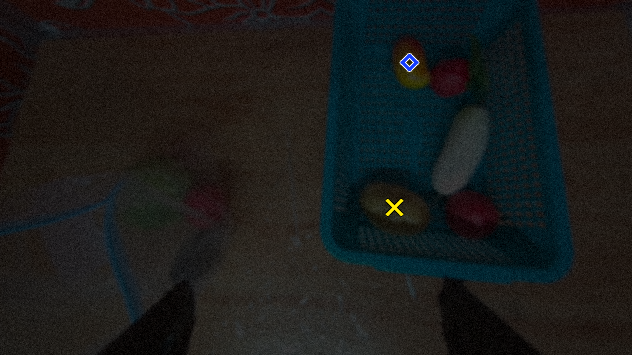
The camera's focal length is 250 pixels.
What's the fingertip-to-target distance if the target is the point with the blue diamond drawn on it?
37.2 cm
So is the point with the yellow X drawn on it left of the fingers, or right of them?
Right
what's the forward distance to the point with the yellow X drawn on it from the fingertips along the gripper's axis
19.9 cm
